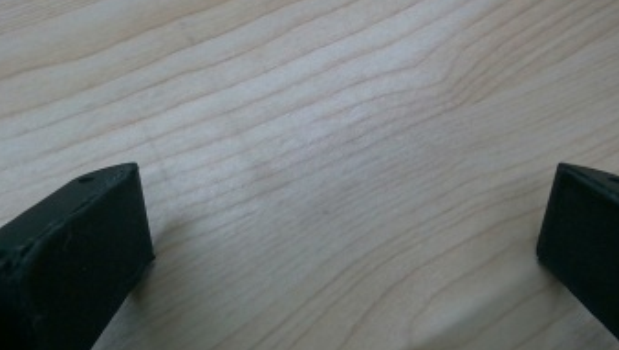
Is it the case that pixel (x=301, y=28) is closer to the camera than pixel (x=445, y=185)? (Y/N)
N
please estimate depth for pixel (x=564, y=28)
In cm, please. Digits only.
12.1
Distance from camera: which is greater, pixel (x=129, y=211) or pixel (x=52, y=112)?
pixel (x=52, y=112)
